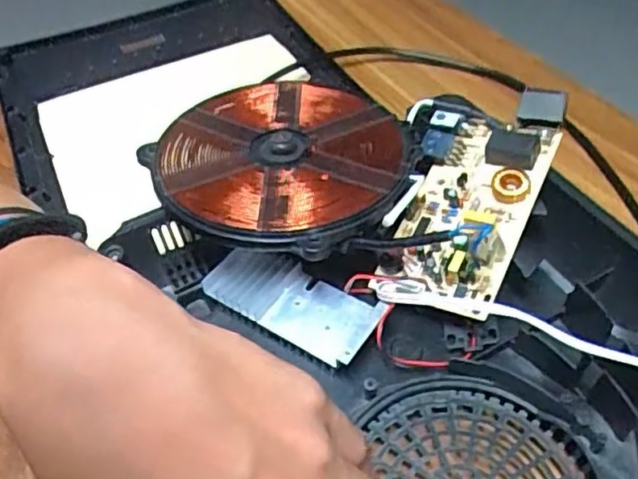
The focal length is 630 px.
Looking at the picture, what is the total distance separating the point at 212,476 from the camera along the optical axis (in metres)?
0.180

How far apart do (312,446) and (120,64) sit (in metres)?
0.510

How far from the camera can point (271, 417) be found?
7.81 inches

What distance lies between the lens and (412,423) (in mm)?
322

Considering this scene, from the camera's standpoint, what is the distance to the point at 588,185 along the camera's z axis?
1.438 ft

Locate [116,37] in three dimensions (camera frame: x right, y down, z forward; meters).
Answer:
(-0.208, -0.207, 0.645)

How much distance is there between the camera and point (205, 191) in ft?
1.194

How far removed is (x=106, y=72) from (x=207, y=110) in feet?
0.758

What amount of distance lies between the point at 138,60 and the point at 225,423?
52.0 centimetres

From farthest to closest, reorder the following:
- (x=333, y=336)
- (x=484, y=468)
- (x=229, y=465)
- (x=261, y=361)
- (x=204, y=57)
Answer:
(x=204, y=57) → (x=333, y=336) → (x=484, y=468) → (x=261, y=361) → (x=229, y=465)

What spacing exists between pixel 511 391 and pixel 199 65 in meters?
0.426

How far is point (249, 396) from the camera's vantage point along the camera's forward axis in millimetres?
197

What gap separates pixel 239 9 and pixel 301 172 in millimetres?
357

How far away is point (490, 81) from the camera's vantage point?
1.846 ft

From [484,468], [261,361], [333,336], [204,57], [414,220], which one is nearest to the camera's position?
[261,361]

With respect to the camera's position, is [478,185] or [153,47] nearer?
[478,185]

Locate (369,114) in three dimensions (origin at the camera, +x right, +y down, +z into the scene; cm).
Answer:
(3.3, -8.1, 41.2)

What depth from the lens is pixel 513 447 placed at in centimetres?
31.5

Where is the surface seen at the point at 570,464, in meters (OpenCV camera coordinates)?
(0.123, 0.110, 0.308)

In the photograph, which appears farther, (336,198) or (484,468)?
(336,198)

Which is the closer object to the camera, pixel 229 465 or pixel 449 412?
pixel 229 465

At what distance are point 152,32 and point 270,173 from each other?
1.117 ft

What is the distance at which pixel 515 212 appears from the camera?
36.4 centimetres
